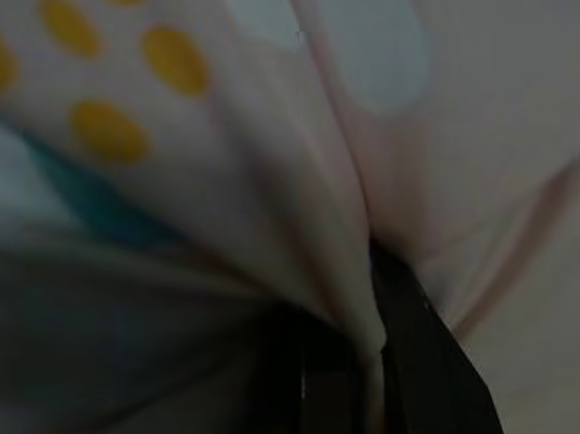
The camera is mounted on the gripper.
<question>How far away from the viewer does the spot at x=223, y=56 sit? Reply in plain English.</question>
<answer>The camera is separated from the spot at x=223, y=56 by 64 mm.</answer>
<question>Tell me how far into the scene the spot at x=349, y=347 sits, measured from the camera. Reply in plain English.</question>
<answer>The distance between the lens and the spot at x=349, y=347 is 74 mm.</answer>
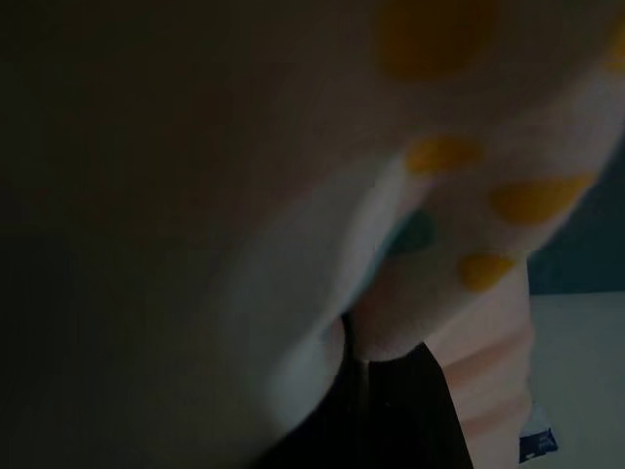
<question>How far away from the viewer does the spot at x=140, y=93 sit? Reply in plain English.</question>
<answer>The camera is separated from the spot at x=140, y=93 by 70 mm.</answer>
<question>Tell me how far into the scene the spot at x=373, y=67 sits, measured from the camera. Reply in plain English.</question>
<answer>The distance between the lens and the spot at x=373, y=67 is 66 mm.</answer>
